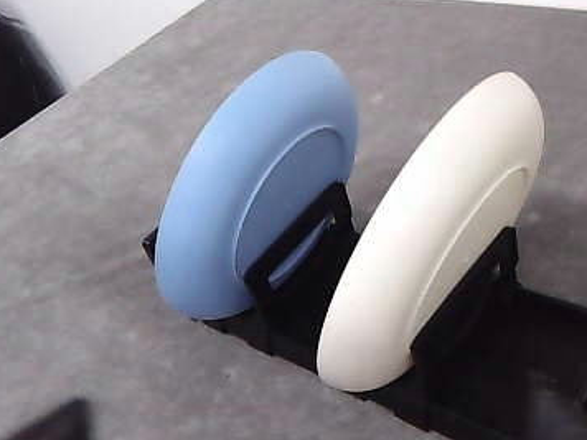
(1) Work out how far the spot at [279, 356] is from the camera's viewpoint. (Unit: inches) Just the number.
Solution: 20.4
(2) Can you tell how far the spot at [294, 42] is from the camera (inches)? Just the number.
Solution: 35.3
(3) The spot at [521, 170] is how far from the camera (inches)? Just the number.
Solution: 15.5
(4) Which is closest to the camera between the spot at [508, 61] and the spot at [230, 317]?
Solution: spot at [230, 317]
